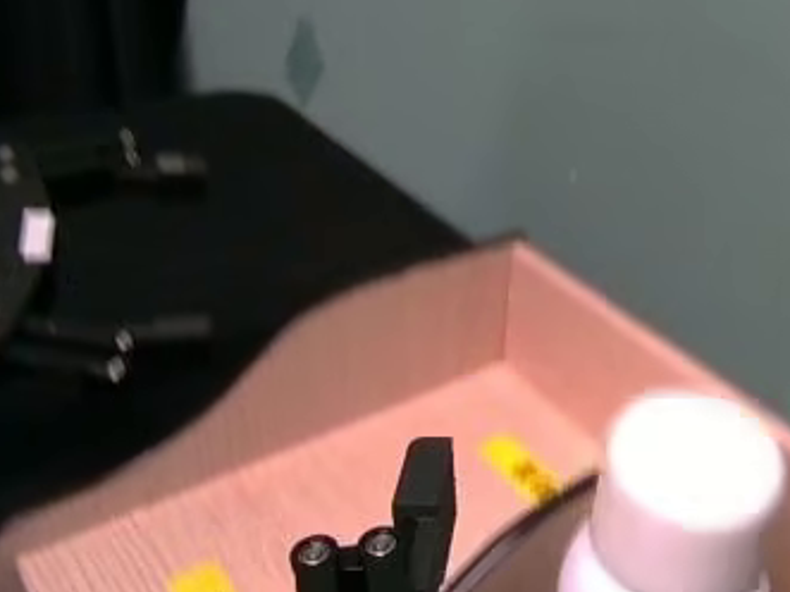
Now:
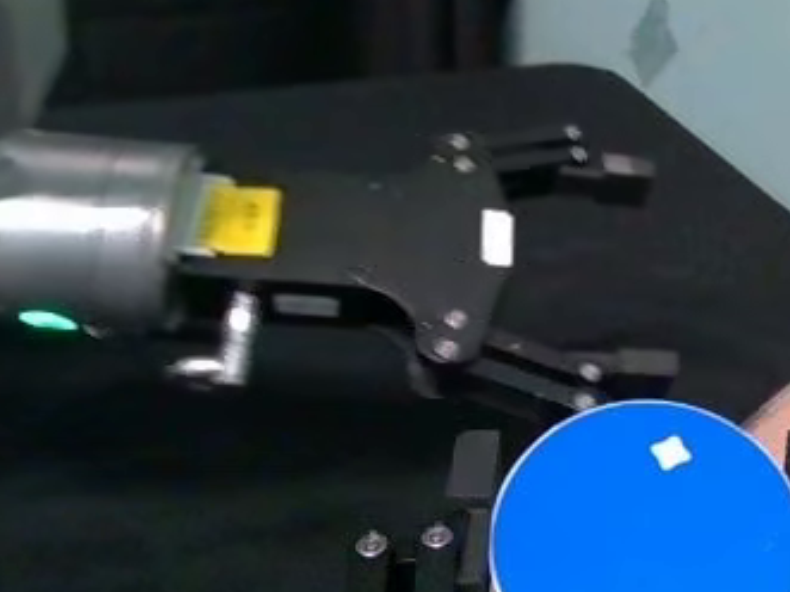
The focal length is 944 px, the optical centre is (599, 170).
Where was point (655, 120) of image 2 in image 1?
[309, 138]
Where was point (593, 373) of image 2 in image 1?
[126, 343]
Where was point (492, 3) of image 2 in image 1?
[154, 37]
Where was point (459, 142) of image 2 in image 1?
[4, 153]
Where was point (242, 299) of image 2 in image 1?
out of view
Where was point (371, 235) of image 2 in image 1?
out of view
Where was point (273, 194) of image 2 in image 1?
out of view
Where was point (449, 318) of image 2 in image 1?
out of view
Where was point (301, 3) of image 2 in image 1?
out of view
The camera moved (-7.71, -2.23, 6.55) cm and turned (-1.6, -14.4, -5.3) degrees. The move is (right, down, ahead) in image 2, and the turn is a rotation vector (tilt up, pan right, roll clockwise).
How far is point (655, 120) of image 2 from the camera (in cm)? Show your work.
In image 1: (309, 138)
Lens distortion: small
With the camera's turn undone = (309, 138) rotated by (1.6, 14.4, 5.3) degrees = (559, 99)
Shift in x = 559 - 655 = -96 px
Pixels from centre = 559 - 599 = -40 px
Depth = (focal length * move right - pixels from centre * move ahead) / shift = (944 * (-7.71) - (-40) * 6.55) / (-96) = (-7278.24 - (-262)) / (-96) = -7016.24 / (-96) = 73.1 cm
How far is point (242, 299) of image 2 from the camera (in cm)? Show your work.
In image 1: out of view, so can't triangulate
Depth: about 27.2 cm
